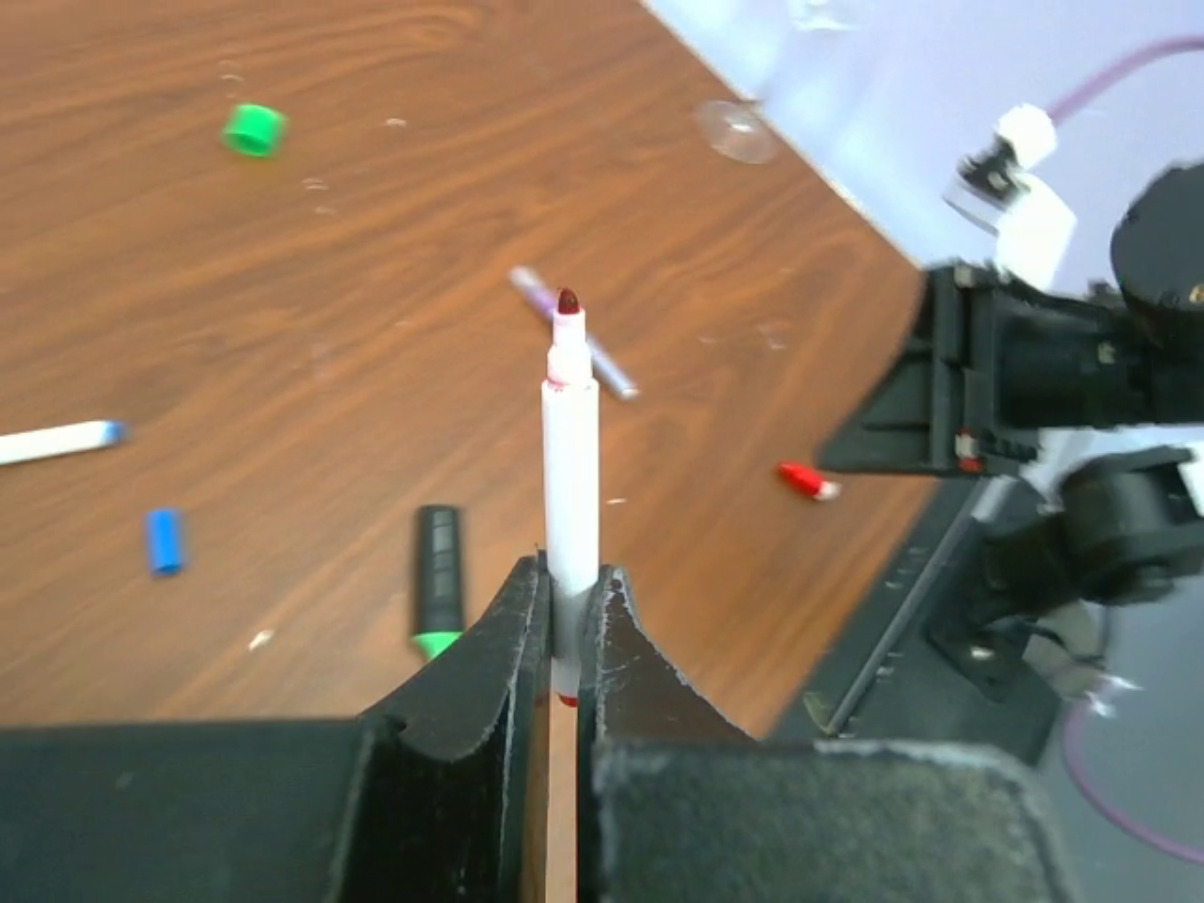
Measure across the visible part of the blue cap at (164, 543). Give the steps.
Actual size ≈ 3.3 cm
Opposite edges: (162, 508), (166, 576)
Size in the image = √((166 - 162)² + (576 - 508)²) = 68 px
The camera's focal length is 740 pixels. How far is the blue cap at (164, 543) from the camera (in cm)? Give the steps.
Depth = focal length × actual size / size in the image = 740 × 3.3 / 68 = 35.9 cm
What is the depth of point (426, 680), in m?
0.087
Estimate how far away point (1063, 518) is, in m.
0.473
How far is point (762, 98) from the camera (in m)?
0.780
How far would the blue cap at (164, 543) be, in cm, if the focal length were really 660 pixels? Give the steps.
Depth = focal length × actual size / size in the image = 660 × 3.3 / 68 = 32.0 cm
